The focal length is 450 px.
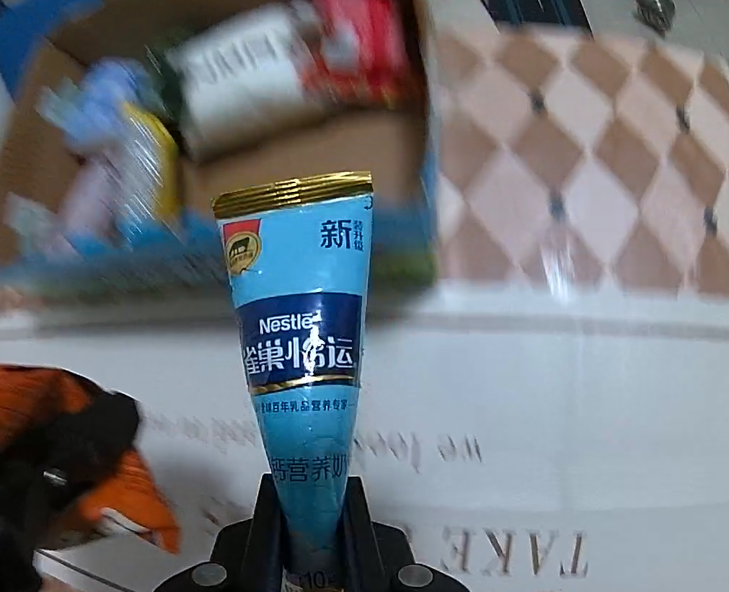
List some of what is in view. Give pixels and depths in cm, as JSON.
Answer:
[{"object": "table", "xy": [637, 405], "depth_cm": 21.8}]

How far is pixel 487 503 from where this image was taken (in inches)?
8.86

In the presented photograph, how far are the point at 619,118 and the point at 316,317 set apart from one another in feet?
0.945

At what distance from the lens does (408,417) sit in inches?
9.75

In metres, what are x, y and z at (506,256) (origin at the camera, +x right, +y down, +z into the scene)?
(0.084, -0.025, 0.256)

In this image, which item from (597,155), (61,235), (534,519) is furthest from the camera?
(61,235)

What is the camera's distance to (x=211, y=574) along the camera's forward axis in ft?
0.211

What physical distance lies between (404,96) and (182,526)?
339 mm

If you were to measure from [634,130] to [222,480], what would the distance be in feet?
1.218

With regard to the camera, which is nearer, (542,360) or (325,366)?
(325,366)

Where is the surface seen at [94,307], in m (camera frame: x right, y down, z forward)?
(-0.224, 0.002, 0.325)

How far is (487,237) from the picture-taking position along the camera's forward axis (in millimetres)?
262

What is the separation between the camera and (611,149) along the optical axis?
25.6 cm

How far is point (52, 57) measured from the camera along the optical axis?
303 mm

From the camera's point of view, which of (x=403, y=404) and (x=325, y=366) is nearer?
(x=325, y=366)

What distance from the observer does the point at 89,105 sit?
32.8cm

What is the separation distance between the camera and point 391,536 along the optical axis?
0.280 ft

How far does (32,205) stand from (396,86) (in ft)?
1.014
